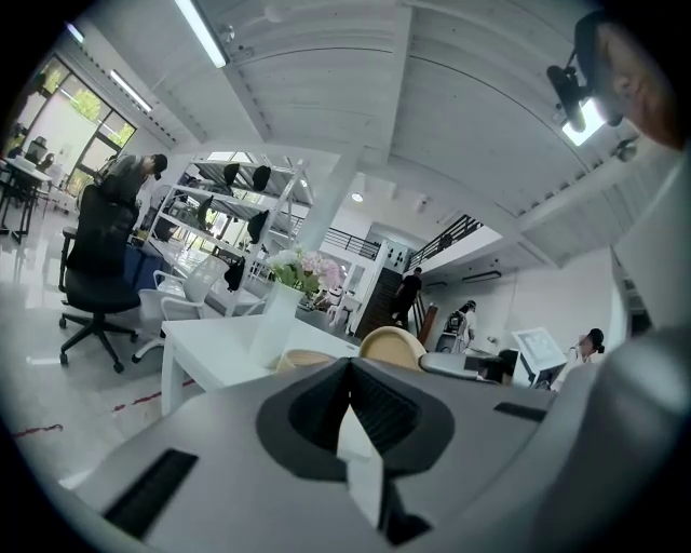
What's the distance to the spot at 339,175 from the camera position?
167 cm.
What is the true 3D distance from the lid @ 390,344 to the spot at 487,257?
373 cm.
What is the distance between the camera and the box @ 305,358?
36 cm.
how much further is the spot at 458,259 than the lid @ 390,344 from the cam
274 cm.
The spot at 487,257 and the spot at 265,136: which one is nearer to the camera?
The spot at 265,136.
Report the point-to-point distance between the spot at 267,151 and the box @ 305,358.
295 cm.
